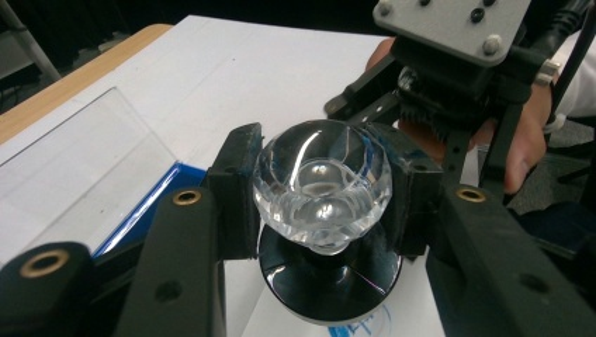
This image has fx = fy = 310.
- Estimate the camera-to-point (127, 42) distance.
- Approximately 542 mm
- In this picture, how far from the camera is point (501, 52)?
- Approximately 104 mm
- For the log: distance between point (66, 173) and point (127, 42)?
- Approximately 412 mm
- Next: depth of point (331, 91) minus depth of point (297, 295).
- Approximately 293 mm
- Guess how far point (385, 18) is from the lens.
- Approximately 125 mm
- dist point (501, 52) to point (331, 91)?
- Approximately 291 mm
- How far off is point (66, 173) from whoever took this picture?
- Approximately 227 mm
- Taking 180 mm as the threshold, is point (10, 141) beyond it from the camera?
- Yes
